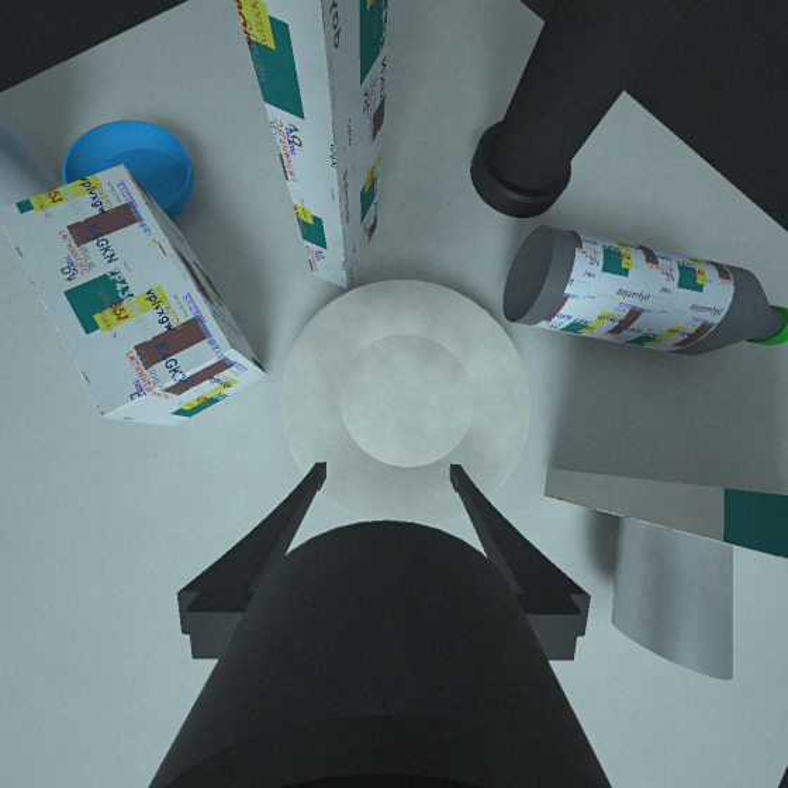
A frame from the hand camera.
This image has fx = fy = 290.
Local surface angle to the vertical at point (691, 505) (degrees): 0 degrees
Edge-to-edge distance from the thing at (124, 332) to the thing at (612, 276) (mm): 191 mm
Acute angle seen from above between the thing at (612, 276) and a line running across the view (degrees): 8 degrees
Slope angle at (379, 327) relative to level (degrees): 23 degrees
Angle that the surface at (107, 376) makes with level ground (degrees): 0 degrees
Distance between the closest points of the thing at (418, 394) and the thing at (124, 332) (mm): 16 mm
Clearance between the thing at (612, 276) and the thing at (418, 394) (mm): 9 mm
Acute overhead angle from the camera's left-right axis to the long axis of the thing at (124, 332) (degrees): 57 degrees
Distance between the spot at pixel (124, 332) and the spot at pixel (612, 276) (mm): 294 mm
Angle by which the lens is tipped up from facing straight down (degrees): 12 degrees
